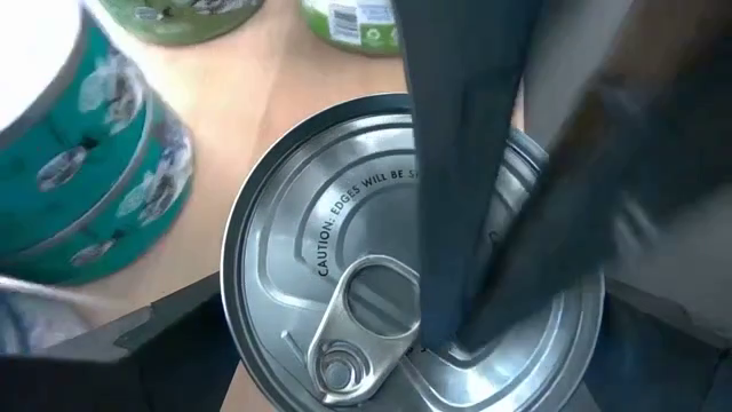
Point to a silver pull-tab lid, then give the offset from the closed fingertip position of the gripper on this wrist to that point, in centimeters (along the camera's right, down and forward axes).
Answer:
[332,229], offset (-1.9, -1.5, -2.4)

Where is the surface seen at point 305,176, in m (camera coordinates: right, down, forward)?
(-0.015, -0.008, 0.090)

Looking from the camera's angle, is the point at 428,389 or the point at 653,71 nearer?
the point at 653,71

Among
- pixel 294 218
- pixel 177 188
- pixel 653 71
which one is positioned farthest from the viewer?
pixel 177 188

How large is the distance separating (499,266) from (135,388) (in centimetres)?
6.3

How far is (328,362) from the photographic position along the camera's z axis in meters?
0.076

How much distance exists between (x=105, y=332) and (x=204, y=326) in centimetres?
1.8

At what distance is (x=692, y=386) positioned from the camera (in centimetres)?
6.2

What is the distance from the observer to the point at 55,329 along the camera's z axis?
130 mm

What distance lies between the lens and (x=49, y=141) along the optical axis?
0.313ft

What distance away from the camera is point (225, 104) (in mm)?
169

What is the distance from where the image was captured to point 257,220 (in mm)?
87

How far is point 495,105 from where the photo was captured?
4.9cm

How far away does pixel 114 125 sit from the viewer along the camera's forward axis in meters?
0.113

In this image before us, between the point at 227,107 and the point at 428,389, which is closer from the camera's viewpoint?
the point at 428,389

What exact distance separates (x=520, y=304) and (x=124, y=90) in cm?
12.8

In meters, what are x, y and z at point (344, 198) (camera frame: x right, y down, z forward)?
(-0.006, -0.003, 0.088)
